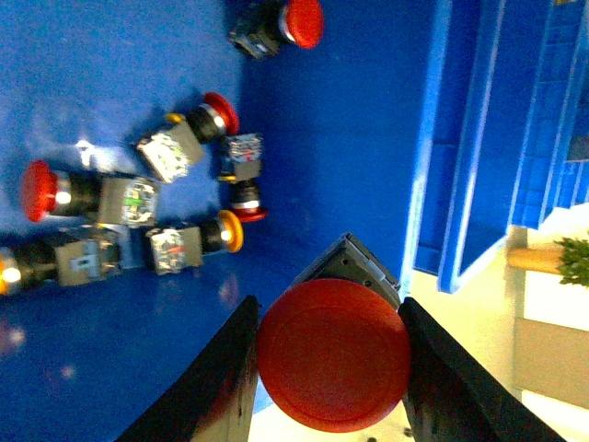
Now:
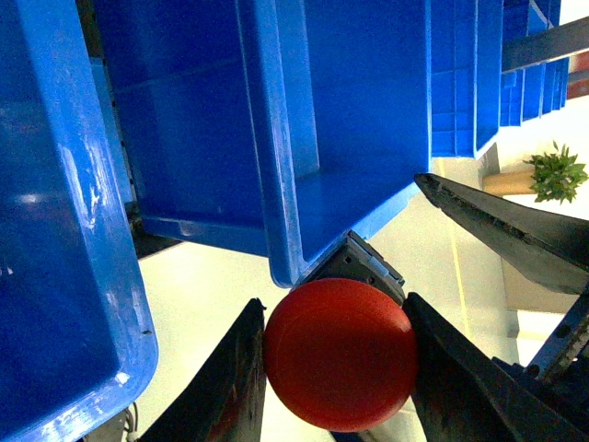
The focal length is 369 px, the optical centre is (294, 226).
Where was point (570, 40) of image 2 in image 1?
out of view
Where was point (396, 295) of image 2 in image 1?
on the gripper
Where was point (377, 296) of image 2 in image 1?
on the gripper
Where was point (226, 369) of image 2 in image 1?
on the gripper
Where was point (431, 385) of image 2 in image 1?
on the gripper
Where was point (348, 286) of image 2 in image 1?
on the gripper
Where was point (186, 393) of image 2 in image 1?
on the gripper
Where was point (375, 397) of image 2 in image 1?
on the gripper
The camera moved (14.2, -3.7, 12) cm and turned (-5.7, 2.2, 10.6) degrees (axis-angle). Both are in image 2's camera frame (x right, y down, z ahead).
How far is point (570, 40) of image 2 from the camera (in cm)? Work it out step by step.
Same point in image 1: out of view, so can't triangulate
Depth ~ 72.9 cm
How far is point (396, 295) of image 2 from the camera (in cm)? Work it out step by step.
Same point in image 1: it moves with the camera, so can't triangulate
Depth ~ 10.3 cm
